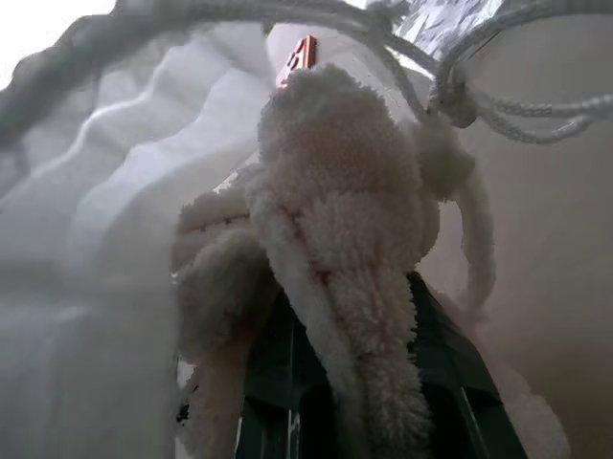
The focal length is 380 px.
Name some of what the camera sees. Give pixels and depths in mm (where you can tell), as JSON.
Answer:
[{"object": "towel", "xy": [335, 219], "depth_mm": 63}, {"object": "white cords", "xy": [478, 106]}]

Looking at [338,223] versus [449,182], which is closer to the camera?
[338,223]

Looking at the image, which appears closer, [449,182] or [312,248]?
[312,248]

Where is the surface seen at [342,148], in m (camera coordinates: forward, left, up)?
(0.068, -0.009, 0.014)

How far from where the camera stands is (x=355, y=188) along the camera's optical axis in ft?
0.222

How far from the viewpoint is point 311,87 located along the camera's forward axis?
0.241 feet

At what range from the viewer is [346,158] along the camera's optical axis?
0.068 m

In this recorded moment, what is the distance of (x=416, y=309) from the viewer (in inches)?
2.45

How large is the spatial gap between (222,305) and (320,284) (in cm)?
2.6

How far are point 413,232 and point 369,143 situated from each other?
1.8cm

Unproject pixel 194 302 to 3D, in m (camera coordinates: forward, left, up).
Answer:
(0.081, 0.021, -0.016)

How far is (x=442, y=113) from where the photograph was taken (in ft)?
0.293

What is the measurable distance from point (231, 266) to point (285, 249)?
0.018 m

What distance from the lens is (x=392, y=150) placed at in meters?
0.070

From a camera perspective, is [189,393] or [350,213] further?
[189,393]

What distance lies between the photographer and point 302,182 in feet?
0.220

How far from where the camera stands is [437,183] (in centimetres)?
8.7
